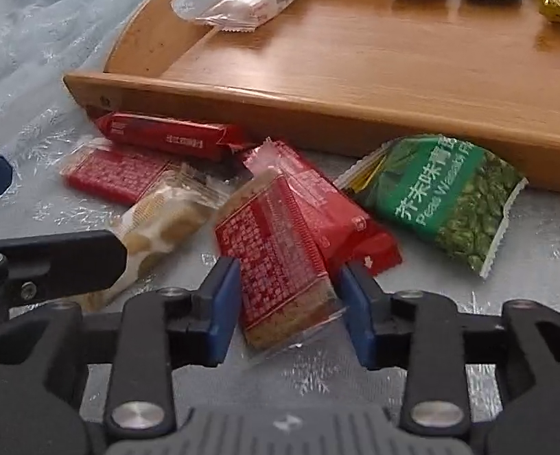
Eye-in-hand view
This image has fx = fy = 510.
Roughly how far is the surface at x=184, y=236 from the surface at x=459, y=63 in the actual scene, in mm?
177 mm.
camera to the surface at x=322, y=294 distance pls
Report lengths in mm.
132 mm.
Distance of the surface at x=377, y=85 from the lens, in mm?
254 mm.
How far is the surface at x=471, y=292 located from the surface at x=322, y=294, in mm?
64 mm.
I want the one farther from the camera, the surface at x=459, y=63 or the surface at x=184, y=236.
The surface at x=459, y=63.
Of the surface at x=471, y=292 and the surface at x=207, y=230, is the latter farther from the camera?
Yes.
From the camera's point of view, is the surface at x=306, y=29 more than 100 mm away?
Yes.
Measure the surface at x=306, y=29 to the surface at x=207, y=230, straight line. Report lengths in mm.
171 mm.
